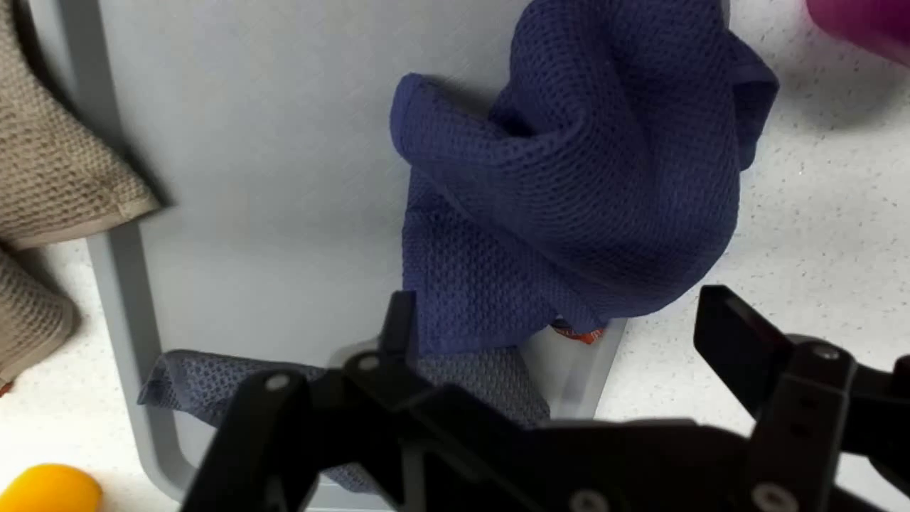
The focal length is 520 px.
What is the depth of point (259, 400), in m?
0.100
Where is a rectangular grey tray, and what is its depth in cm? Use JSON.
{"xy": [238, 87], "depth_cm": 25.5}
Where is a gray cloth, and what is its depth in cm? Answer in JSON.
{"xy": [194, 381], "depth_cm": 32.2}
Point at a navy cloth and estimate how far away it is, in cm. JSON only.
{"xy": [573, 194], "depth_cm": 20.5}
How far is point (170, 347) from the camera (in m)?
0.328
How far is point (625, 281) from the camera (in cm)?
24.8
